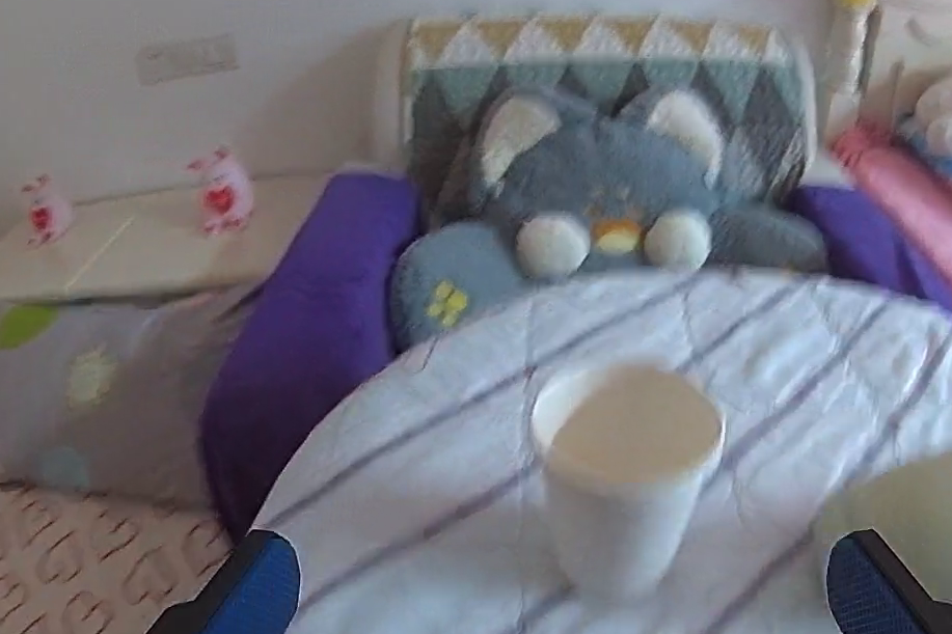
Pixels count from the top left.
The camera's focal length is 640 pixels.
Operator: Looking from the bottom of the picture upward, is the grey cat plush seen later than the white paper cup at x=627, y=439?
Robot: yes
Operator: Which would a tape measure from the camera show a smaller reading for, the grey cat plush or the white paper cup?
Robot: the white paper cup
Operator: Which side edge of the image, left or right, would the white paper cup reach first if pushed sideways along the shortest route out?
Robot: right
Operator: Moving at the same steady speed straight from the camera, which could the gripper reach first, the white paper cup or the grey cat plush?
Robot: the white paper cup
